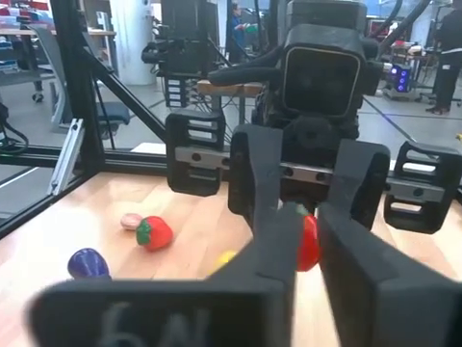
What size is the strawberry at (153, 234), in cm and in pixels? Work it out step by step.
Physical size ≈ 4.5 cm
Edge pixels: (140, 221), (165, 246)
Apparent size = √((165 - 140)² + (246 - 221)²) = 35 px
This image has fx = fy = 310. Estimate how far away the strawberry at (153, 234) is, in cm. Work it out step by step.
Distance = focal length × physical size / apparent size = 310 × 4.5 / 35 = 39.9 cm
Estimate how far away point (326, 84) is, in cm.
19.2
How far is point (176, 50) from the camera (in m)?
1.994
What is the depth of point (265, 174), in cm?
16.8
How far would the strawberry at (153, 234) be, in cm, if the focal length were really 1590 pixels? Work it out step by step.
Distance = focal length × physical size / apparent size = 1590 × 4.5 / 35 = 204.4 cm
